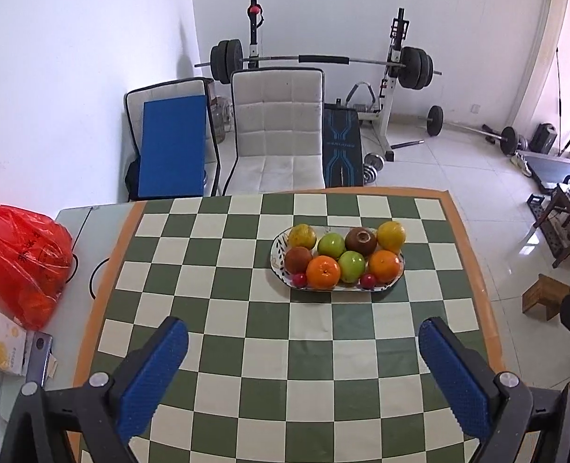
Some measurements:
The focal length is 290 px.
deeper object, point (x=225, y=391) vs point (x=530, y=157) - point (x=530, y=157)
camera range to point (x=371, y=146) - 2.17 metres
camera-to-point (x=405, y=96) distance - 2.21 metres
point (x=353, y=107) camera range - 2.23 metres
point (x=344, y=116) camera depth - 2.03 metres
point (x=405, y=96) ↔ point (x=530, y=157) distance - 1.47 metres
